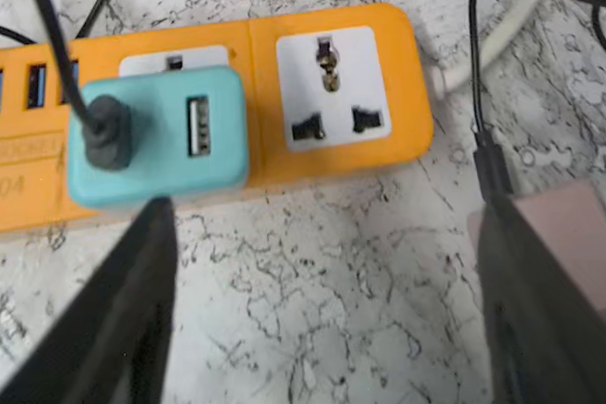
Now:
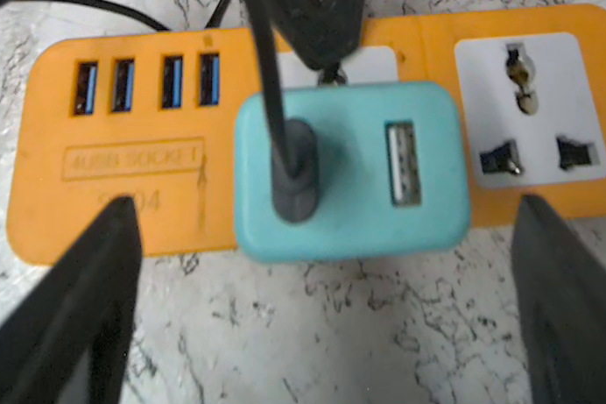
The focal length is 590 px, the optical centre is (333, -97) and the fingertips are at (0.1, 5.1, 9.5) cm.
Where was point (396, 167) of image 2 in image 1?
[194, 130]
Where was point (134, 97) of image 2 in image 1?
[2, 101]
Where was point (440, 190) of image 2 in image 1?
[225, 142]
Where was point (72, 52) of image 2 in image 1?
out of view
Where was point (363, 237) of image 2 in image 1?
[164, 181]
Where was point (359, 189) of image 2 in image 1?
[163, 147]
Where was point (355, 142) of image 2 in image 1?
[161, 113]
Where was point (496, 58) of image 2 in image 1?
[309, 50]
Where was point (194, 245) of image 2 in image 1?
[51, 218]
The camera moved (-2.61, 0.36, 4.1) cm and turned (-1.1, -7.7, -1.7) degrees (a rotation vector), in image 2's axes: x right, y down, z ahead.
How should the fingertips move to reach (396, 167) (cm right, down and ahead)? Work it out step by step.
In image 1: (194, 130)
Lens distortion: small
With the camera's turn undone = (194, 130) rotated by (1.1, 7.7, 1.7) degrees = (270, 109)
Shift in x = 270 - 396 = -126 px
Pixels from centre = 270 - 333 = -63 px
Depth = (focal length · move right - pixels from centre · move ahead) / shift = (590 · (-2.61) - (-63) · 4.1) / (-126) = (-1539.9 - (-258.3)) / (-126) = -1281.6 / (-126) = 10.2 cm
Right of the camera ≈ 1.1 cm
Down from the camera ≈ 4.3 cm
From the fingertips = (right, down, depth) - fingertips = (1.1, 4.3, 10.2) - (0.1, 5.1, 9.5) = (1.0, -0.8, 0.7) cm
Between the fingers? maybe
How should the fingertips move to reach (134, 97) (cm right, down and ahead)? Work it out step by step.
In image 1: (2, 101)
Lens distortion: small
With the camera's turn undone = (2, 101) rotated by (1.1, 7.7, 1.7) degrees = (96, 68)
Shift in x = 96 - 134 = -38 px
Pixels from centre = 96 - 333 = -237 px
Depth = (focal length · move right - pixels from centre · move ahead) / shift = (590 · (-2.61) - (-237) · 4.1) / (-38) = (-1539.9 - (-971.7)) / (-38) = -568.2 / (-38) = 15.0 cm
Right of the camera ≈ -5.0 cm
Down from the camera ≈ 4.6 cm
From the fingertips = (right, down, depth) - fingertips = (-5.0, 4.6, 15.0) - (0.1, 5.1, 9.5) = (-5.1, -0.5, 5.5) cm
Between the fingers? no
